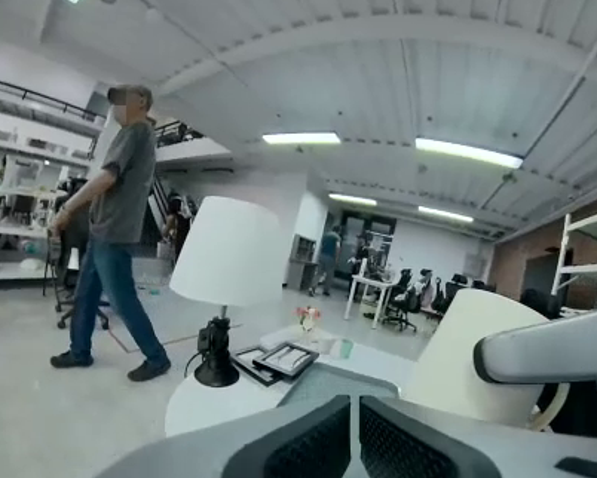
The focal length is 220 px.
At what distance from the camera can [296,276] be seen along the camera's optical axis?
16.353 feet

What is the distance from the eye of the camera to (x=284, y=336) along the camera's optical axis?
3.987ft

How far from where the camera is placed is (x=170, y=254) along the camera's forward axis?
402.0 cm

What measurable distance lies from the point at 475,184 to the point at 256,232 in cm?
431.7

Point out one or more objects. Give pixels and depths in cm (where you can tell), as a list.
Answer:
- person (118,230)
- cup (450,373)
- white lamp (227,253): 35.5 cm

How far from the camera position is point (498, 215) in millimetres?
3750

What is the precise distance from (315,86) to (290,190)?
2.864m

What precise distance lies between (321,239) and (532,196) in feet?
15.019

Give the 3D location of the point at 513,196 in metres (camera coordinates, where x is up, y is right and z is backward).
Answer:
(0.972, 3.662, -2.887)

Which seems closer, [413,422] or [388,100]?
[413,422]

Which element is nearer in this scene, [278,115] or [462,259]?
[278,115]

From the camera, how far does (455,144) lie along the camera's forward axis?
6.565 feet

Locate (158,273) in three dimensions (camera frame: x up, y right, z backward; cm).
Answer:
(-48.4, -234.0, -356.2)

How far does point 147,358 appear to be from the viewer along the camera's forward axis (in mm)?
1215

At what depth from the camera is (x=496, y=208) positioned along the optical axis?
3568mm

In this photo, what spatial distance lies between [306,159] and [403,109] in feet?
8.455

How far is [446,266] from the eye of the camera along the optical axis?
4.316 metres

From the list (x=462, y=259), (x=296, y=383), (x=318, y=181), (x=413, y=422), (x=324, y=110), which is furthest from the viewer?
(x=318, y=181)
